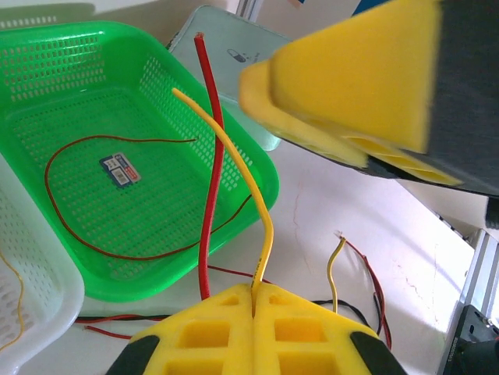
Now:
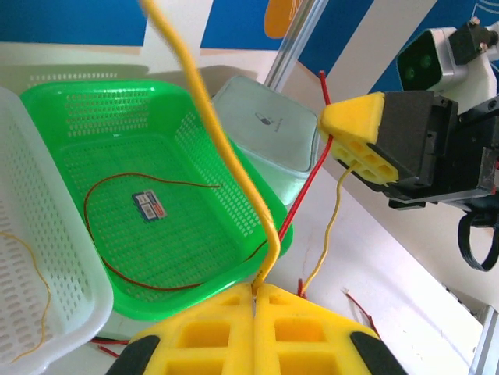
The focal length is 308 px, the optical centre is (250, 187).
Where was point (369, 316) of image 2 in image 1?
[364, 256]
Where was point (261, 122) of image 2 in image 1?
[235, 60]
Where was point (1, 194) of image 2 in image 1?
out of view
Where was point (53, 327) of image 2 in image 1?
[33, 314]
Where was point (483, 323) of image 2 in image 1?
[474, 246]
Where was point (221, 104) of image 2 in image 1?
[187, 43]
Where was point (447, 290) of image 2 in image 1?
[441, 218]
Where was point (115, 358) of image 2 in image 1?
[105, 335]
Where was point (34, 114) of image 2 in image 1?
out of view
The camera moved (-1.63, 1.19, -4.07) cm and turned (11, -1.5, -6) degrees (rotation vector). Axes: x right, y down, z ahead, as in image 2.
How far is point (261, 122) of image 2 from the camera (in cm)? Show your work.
Same point in image 1: (235, 60)
Lens distortion: small
Corrected for the turn = (235, 60) rotated by (-11, 1.5, 6) degrees = (253, 124)
Shift in x = 253 - 261 = -8 px, too small to triangulate
Depth by eye ≈ 60.7 cm
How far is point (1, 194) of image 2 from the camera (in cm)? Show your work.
Same point in image 1: out of view, so can't triangulate
Depth by eye ≈ 39.2 cm
